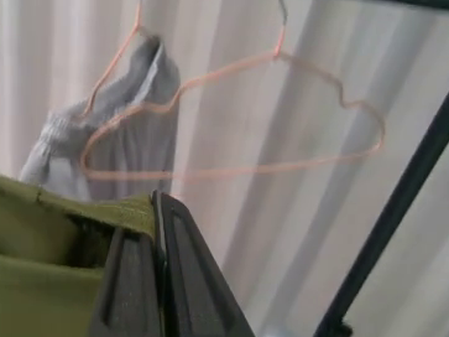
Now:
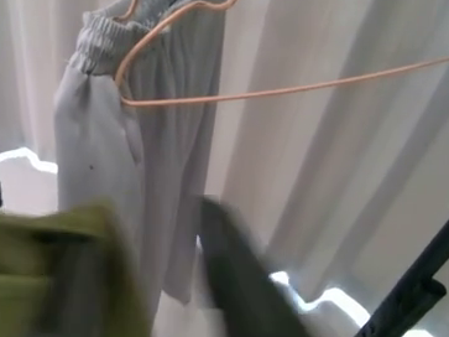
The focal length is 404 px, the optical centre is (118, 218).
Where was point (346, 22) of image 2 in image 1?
[263, 113]
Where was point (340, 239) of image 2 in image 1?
[273, 296]
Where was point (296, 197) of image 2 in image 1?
[232, 259]
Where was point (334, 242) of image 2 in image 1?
[268, 299]
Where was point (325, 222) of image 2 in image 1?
[260, 281]
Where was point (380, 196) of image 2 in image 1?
[302, 256]
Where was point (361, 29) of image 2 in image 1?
[274, 119]
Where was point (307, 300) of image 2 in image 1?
out of view
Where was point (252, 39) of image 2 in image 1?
[188, 123]
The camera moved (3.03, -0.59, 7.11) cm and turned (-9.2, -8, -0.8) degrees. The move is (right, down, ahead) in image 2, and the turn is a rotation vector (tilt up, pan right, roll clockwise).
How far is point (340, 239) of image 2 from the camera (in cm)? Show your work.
Match in image 1: (273, 296)
Lens distortion: small
Corrected for the turn = (273, 296) rotated by (9.2, 8, 0.8) degrees = (337, 236)
Disparity in x = 337 - 340 = -3 px, too small to triangulate
Estimated depth ≈ 111.1 cm
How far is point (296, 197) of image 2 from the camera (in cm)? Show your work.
Match in image 1: (232, 259)
Lens distortion: small
Corrected for the turn = (232, 259) rotated by (9.2, 8, 0.8) degrees = (295, 196)
Disparity in x = 295 - 296 = -1 px, too small to triangulate
Estimated depth ≈ 114.2 cm
